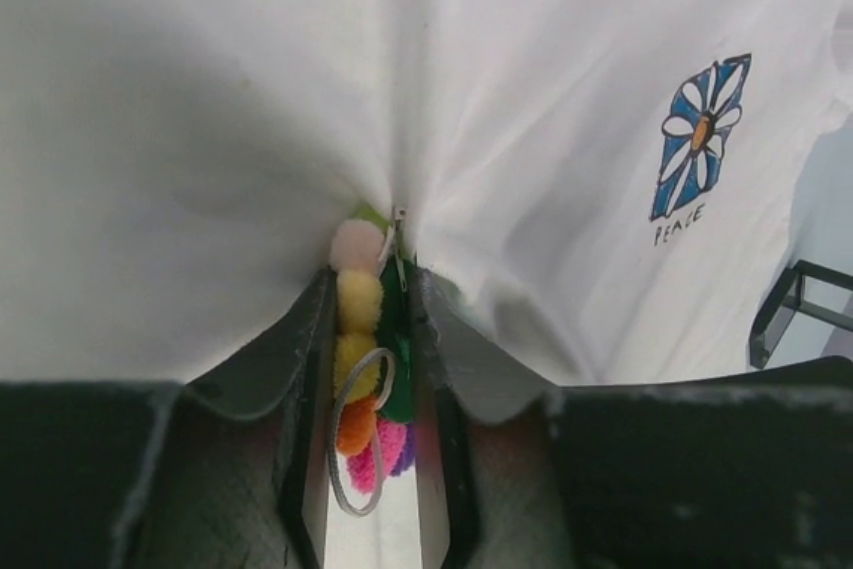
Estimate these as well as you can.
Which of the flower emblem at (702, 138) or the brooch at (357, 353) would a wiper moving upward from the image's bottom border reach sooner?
the brooch

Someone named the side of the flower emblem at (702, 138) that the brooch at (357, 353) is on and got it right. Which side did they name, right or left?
left

